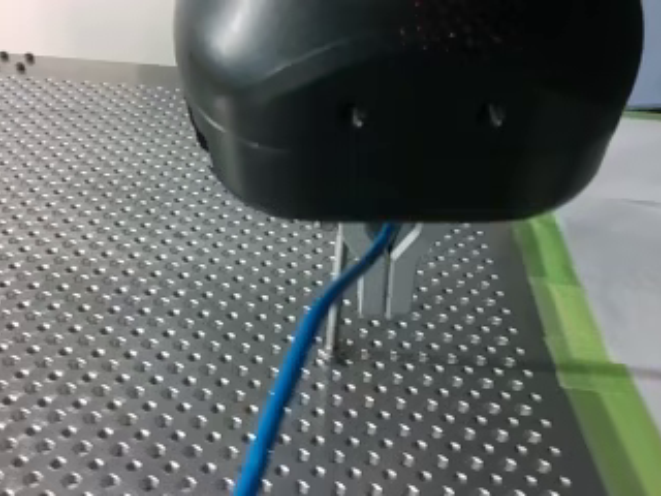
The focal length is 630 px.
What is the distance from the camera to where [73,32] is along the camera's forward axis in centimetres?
90.6

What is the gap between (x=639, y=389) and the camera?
41.5 centimetres

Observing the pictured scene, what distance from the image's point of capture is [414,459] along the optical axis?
35.7cm

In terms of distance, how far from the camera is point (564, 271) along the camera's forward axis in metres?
0.512

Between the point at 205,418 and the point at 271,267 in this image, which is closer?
the point at 205,418

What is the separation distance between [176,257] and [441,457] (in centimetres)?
24.9

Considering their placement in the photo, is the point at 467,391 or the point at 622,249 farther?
the point at 622,249

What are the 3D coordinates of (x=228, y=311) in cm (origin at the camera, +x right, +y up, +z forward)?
(-7.2, -4.4, 44.2)

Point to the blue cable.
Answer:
(296, 354)

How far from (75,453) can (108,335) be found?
0.090m

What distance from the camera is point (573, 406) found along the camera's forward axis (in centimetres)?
39.8

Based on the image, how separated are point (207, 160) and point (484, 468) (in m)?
0.385

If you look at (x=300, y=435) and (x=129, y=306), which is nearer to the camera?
(x=300, y=435)

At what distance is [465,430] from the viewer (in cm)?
37.7

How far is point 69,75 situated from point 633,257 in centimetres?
62.3

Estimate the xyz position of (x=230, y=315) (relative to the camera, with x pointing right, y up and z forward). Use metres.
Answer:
(-0.070, -0.047, 0.441)

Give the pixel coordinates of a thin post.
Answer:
(335, 300)

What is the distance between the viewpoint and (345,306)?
1.494ft

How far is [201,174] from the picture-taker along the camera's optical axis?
58.3cm
